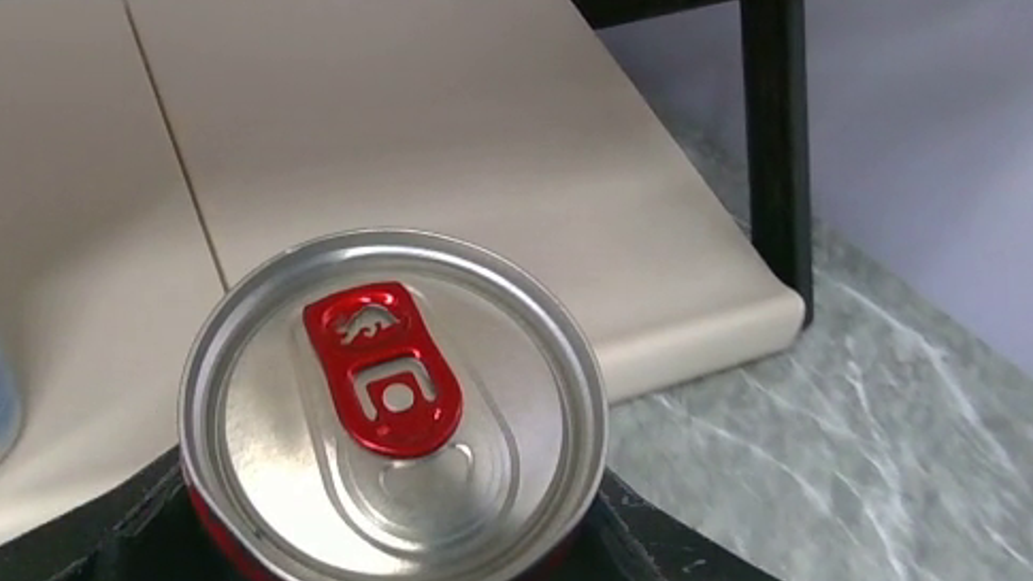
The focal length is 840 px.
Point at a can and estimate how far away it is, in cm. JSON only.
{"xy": [395, 413], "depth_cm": 9.9}
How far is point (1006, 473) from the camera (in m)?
0.36
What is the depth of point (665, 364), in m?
0.33
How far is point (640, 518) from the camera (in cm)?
10.2
